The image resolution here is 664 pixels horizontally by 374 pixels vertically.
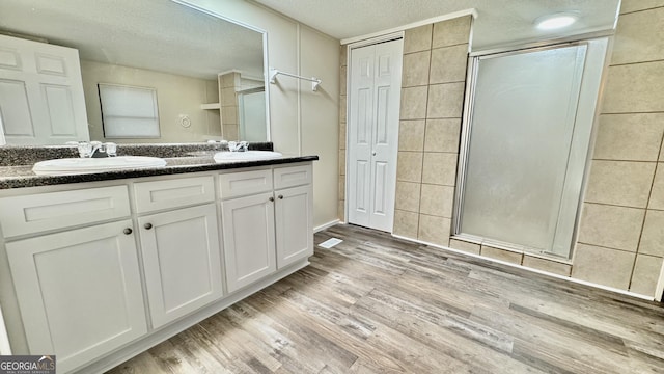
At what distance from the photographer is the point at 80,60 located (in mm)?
1410

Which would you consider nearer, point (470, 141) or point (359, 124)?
point (470, 141)

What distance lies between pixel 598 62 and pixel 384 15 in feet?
5.18

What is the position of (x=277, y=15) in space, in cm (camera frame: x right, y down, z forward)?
(-45, -143, 224)

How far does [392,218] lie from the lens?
2.88 metres

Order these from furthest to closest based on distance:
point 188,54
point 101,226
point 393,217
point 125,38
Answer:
point 393,217 > point 188,54 > point 125,38 > point 101,226

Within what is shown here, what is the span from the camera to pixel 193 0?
1.77m

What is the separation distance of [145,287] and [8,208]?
0.57 m

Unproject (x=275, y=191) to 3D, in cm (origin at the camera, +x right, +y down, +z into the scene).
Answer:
(-38, 3, 179)

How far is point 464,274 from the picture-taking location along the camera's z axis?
2074 millimetres

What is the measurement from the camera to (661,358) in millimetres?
1301

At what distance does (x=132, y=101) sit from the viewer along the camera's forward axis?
1599 mm

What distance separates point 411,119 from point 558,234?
5.02ft

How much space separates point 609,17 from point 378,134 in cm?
205

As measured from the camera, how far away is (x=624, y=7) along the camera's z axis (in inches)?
65.2

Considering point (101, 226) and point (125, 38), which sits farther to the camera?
point (125, 38)

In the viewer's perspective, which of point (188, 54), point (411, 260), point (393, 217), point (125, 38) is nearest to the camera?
point (125, 38)

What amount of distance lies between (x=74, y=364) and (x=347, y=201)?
2484mm

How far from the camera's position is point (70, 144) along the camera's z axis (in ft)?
4.55

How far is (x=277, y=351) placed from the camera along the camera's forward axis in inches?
52.5

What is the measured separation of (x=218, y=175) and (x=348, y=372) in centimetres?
117

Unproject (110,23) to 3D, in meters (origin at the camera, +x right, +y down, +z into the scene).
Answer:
(-1.23, -0.91, 1.49)

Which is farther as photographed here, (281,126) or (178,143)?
(281,126)
